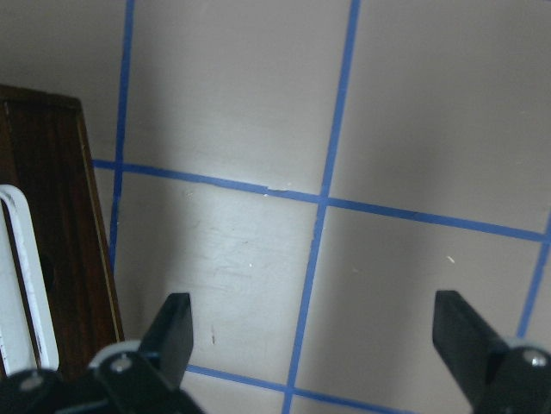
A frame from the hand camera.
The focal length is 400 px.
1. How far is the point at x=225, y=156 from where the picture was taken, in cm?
44.7 centimeters.
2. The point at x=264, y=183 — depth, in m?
0.448 meters.
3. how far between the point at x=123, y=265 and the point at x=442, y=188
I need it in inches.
14.8 inches.
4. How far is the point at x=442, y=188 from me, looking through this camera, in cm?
42.7 centimeters.
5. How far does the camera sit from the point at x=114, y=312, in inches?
18.9 inches.
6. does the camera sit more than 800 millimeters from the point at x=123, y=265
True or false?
False.
